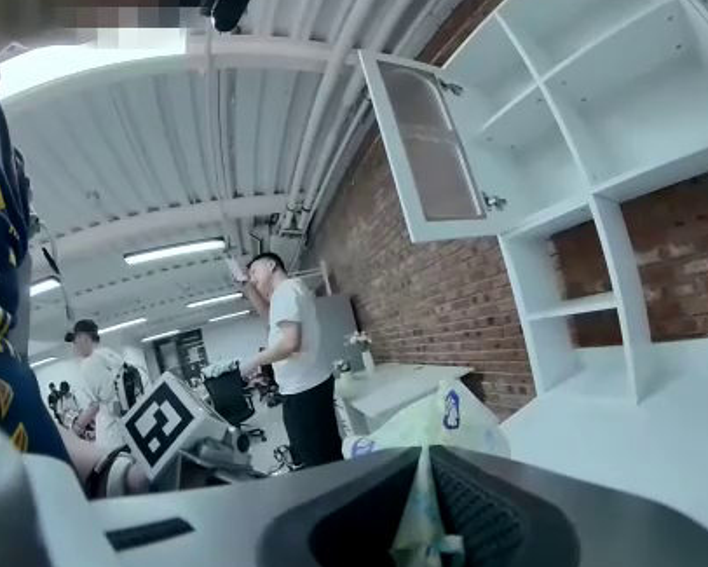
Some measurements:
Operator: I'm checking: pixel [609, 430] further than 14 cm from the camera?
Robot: yes
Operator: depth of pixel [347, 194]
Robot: 247 cm
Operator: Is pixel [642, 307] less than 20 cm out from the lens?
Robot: no
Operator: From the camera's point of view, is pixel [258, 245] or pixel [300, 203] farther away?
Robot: pixel [258, 245]
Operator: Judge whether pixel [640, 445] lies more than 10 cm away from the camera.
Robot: yes
